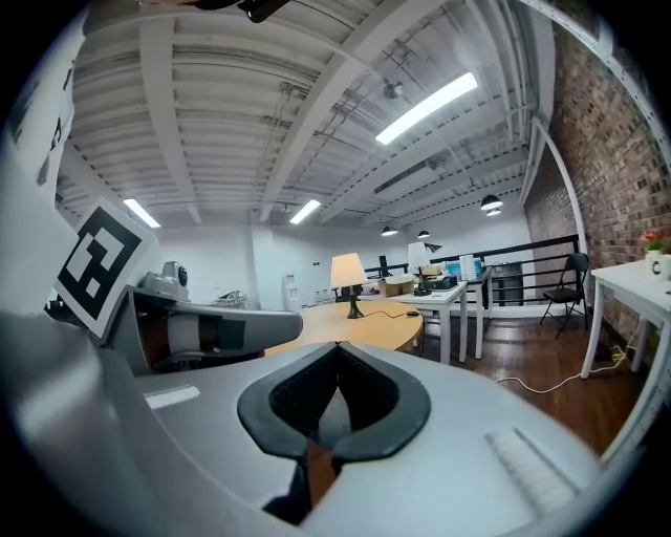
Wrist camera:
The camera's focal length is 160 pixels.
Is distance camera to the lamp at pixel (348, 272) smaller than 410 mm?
no
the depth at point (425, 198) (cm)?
383.0 cm
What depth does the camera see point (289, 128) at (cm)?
164.2 cm
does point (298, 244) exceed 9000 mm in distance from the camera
no
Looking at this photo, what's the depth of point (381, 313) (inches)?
34.3 in
